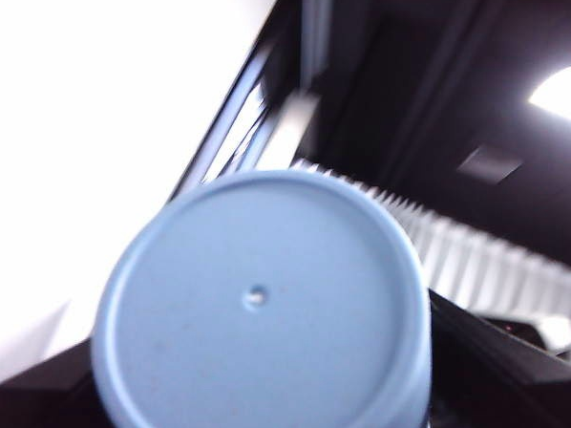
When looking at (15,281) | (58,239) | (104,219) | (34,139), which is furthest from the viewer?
(104,219)

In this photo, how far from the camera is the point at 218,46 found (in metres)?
1.322

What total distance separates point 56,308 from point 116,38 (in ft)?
2.277

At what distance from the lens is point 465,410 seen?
0.093 metres

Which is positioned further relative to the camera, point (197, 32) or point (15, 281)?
point (197, 32)

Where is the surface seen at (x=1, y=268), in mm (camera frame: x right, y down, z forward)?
(-586, 113, 914)

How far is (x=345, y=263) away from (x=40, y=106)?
0.906 meters

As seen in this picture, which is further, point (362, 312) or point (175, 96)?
point (175, 96)

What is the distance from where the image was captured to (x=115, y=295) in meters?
0.083

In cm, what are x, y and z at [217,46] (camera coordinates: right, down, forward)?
(-20.6, -50.8, 131.6)

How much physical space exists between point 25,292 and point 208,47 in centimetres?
80.9

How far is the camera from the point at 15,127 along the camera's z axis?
2.621 ft

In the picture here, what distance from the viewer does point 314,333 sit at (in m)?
0.077

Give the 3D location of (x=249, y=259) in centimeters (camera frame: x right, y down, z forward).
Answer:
(-0.7, 0.9, 8.6)

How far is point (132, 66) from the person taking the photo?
1.006 meters

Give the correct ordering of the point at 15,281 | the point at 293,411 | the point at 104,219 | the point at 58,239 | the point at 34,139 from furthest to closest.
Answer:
the point at 104,219 → the point at 58,239 → the point at 15,281 → the point at 34,139 → the point at 293,411

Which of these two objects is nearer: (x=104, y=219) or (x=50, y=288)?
(x=50, y=288)

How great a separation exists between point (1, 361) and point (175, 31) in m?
0.897

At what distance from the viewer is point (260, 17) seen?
1.525 metres

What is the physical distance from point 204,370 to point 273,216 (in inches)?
1.28

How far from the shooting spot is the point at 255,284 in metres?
0.083

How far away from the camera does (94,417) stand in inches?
3.20
